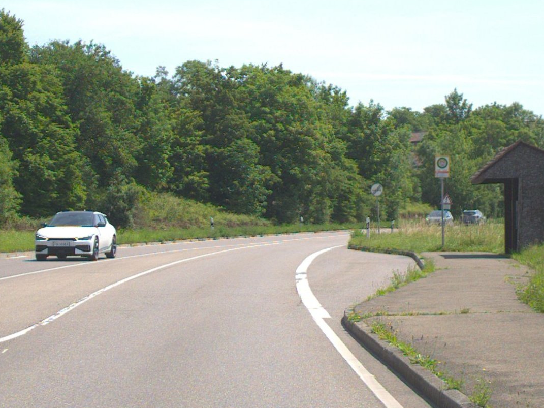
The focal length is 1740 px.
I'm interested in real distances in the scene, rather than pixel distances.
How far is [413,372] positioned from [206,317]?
29.6ft

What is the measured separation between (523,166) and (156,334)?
27.5 metres

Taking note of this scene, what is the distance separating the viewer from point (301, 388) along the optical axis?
1478cm

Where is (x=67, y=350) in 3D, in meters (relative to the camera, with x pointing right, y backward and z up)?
(-2.20, -18.60, -1.57)

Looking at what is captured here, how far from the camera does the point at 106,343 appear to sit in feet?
64.3

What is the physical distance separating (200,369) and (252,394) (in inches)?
88.9

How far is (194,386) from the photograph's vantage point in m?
14.9

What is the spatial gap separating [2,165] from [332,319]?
54.6 metres

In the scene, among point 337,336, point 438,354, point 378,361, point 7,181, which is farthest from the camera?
point 7,181

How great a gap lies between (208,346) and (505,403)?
760 centimetres

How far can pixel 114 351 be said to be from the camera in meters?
18.6

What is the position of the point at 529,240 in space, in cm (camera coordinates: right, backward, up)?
(725, -4940, -101)

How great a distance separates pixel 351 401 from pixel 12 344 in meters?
6.79

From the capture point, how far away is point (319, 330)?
21.9 m

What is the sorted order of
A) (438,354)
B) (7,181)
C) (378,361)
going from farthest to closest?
1. (7,181)
2. (378,361)
3. (438,354)

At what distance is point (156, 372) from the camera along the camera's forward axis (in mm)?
16108

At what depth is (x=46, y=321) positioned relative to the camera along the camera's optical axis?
23484 millimetres

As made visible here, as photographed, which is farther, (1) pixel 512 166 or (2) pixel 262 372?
(1) pixel 512 166

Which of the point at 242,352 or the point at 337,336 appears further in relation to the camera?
the point at 337,336

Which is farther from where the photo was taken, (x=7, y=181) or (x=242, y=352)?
(x=7, y=181)

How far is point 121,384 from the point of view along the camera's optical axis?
15011mm

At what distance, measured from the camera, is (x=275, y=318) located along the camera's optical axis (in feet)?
79.5

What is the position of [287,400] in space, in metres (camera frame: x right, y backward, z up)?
(0.12, -13.69, -1.54)
